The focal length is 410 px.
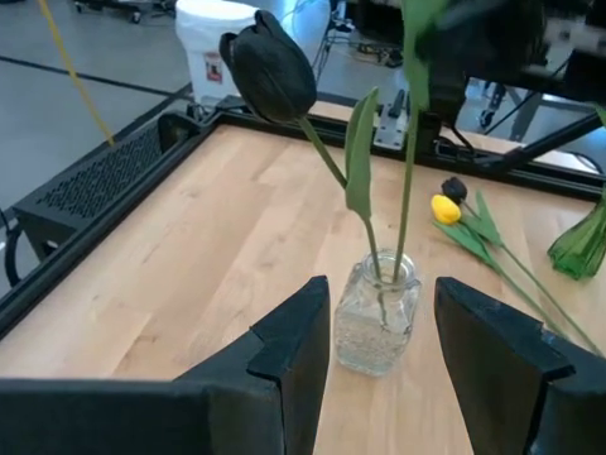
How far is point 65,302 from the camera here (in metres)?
0.45

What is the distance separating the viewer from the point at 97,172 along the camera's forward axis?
110.2 cm

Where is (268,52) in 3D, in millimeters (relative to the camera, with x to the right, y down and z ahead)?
(-14, -72, 172)

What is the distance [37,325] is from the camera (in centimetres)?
42.7

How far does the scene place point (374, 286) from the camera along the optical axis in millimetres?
335

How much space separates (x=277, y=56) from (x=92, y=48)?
155.34 inches

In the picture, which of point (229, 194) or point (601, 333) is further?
point (229, 194)

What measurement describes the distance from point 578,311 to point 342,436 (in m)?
0.34

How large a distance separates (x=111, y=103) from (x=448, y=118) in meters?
2.62

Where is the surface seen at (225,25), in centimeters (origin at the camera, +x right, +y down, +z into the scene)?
(-40.9, -108.0, 224.8)

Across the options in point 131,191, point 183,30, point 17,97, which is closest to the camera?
point 131,191

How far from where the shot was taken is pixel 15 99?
2.72m

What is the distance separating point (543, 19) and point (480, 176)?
0.52m

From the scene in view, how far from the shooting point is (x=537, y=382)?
2.22 inches

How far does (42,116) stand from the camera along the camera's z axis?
2.58 m

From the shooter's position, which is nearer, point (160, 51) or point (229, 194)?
point (229, 194)

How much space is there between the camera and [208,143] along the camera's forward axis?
0.72 m

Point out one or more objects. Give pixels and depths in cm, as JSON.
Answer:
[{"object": "black tulip", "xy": [270, 76], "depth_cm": 17.7}]
